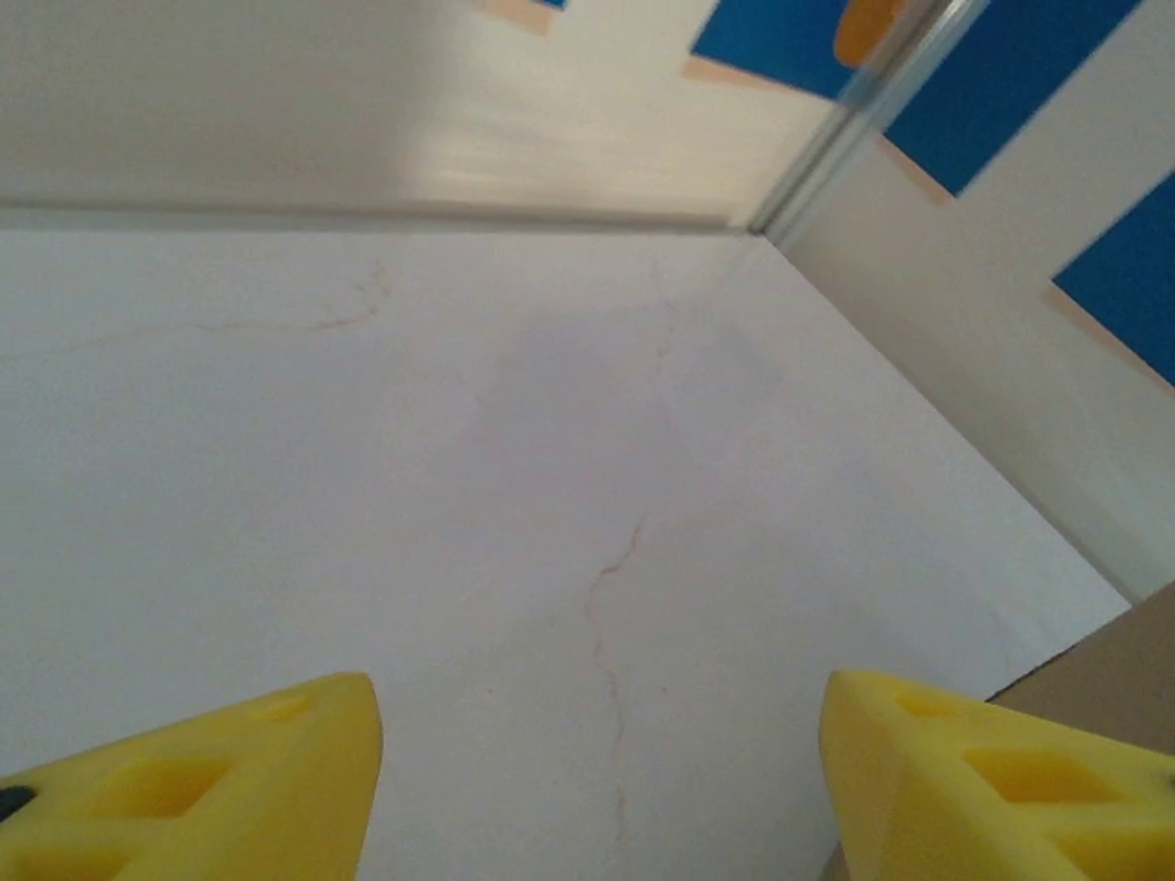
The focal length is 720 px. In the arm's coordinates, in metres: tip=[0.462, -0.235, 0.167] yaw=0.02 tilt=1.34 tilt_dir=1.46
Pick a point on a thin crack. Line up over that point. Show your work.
Thin crack: at (610, 569)
Where the gripper would land: below the image
Offset right in the image ≈ 0.083 m
Offset up in the image ≈ 0.156 m
Image right, in the arm's axes = (cos(yaw), sin(yaw)) = (cos(0.02), sin(0.02)) = (1.000, 0.020)
Image up, in the arm's axes = (-sin(yaw), cos(yaw)) = (-0.020, 1.000)
Move = offset right × image right + offset up × image up = 0.083 × (1.000, 0.020) + 0.156 × (-0.020, 1.000) = (0.080, 0.158) m
Goal = tip + move = (0.462, -0.235) + (0.080, 0.158) = (0.542, -0.077) m
Distance to move = √(0.080² + 0.158²) = 0.177 m
Lined up before moving (within 0.02 m)? 0.177 ≥ 0.02, so no
